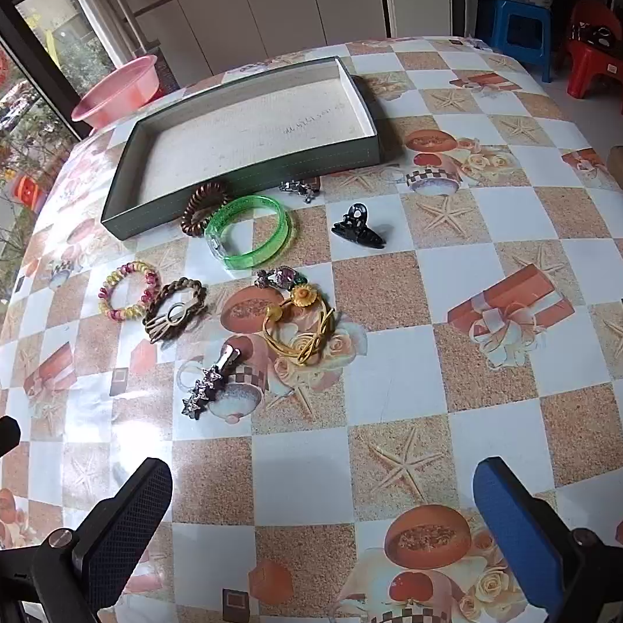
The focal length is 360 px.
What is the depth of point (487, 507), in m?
0.097
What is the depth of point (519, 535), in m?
0.074
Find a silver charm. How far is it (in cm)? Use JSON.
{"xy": [203, 391], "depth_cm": 24.9}
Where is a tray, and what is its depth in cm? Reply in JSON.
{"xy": [258, 132], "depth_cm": 34.5}
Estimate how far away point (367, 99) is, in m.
0.343
